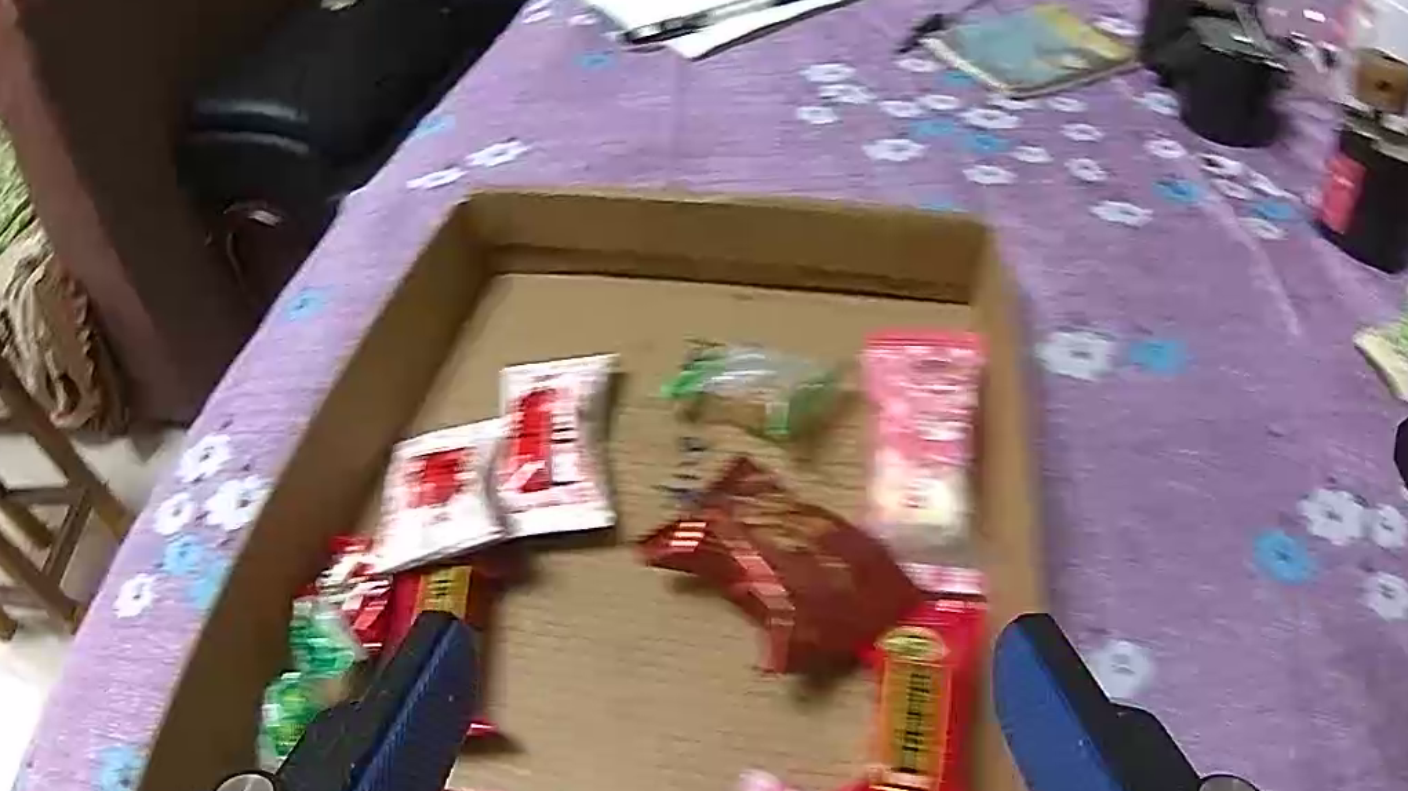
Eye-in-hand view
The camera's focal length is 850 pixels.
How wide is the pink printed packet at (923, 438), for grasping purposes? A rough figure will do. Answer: 3 centimetres
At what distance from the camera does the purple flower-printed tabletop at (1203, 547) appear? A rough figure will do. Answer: 23 centimetres
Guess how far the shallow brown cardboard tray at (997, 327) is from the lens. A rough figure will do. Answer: 26 centimetres
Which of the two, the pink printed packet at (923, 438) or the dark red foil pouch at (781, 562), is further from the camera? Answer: the pink printed packet
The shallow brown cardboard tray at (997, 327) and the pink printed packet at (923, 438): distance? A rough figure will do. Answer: 5 centimetres
